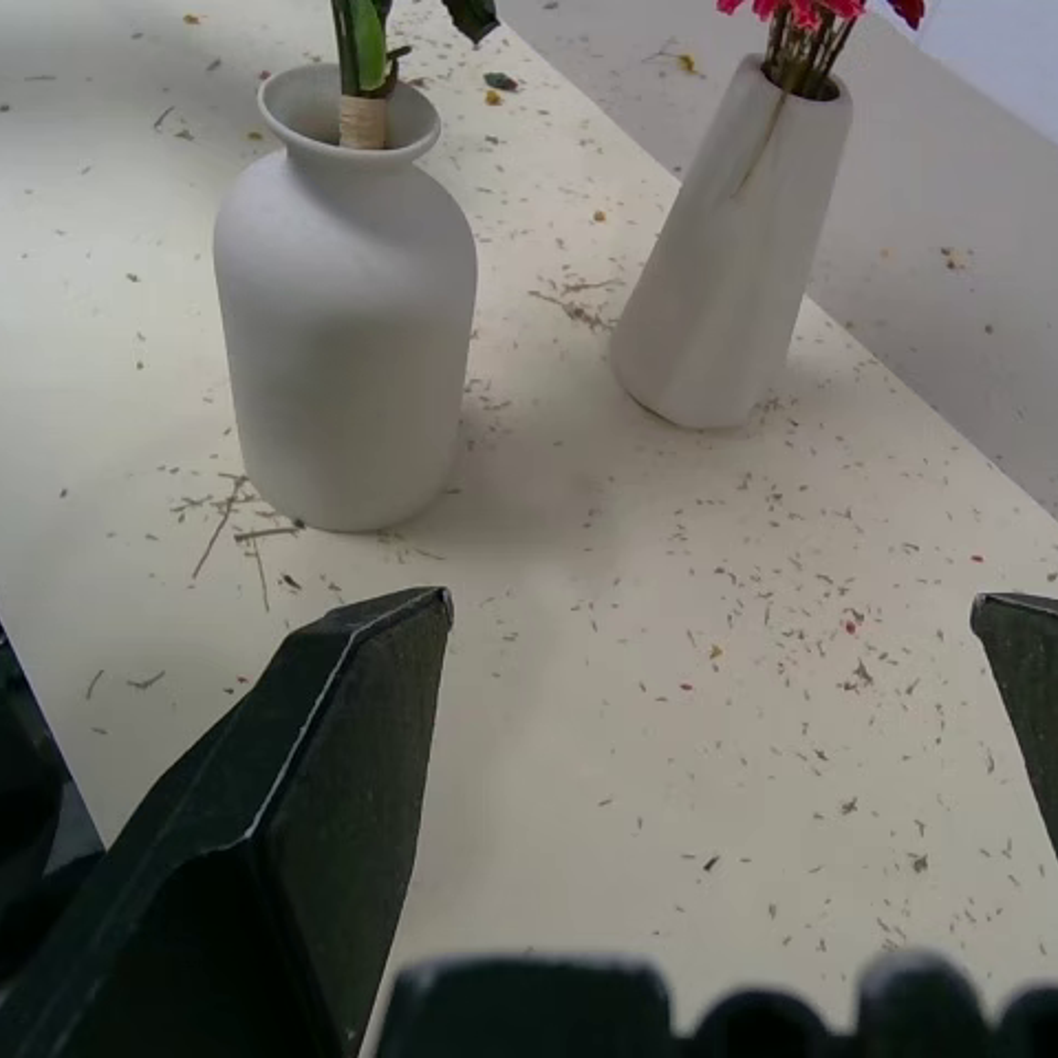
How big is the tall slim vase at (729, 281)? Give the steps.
True size ≈ 13.3 cm
Edges: (667, 417), (813, 100)
Size in the image = √((813 - 667)² + (417 - 100)²) = 349 px
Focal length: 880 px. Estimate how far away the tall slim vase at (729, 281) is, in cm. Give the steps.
Depth = focal length × true size / size in the image = 880 × 13.3 / 349 = 33.5 cm
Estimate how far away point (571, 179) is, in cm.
47.6
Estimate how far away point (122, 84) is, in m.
0.437
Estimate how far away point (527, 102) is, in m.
0.522
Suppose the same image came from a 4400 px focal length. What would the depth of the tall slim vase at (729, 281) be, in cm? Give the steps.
Depth = focal length × true size / size in the image = 4400 × 13.3 / 349 = 167.7 cm
